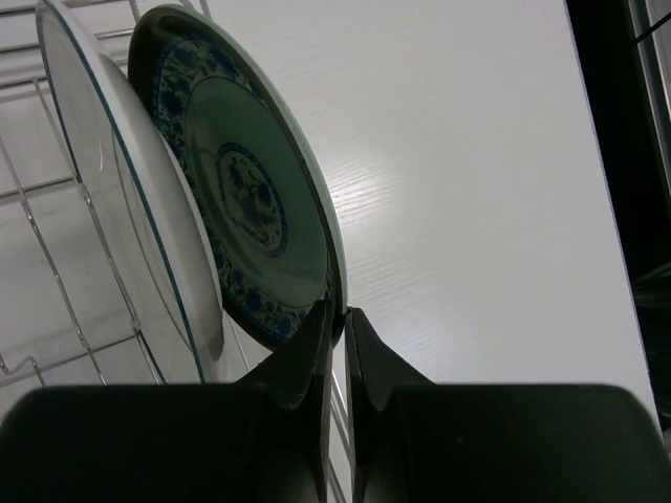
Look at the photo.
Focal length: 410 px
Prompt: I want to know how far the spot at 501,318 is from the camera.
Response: 393 mm

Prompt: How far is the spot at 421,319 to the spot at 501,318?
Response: 86 mm

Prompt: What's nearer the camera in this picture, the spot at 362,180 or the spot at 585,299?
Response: the spot at 362,180

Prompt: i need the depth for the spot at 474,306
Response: 383 mm

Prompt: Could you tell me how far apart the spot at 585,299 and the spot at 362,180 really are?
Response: 272 mm

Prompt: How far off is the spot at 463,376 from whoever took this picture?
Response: 382 mm

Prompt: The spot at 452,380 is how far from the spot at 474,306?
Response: 71 mm

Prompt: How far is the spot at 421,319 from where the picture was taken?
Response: 366 mm

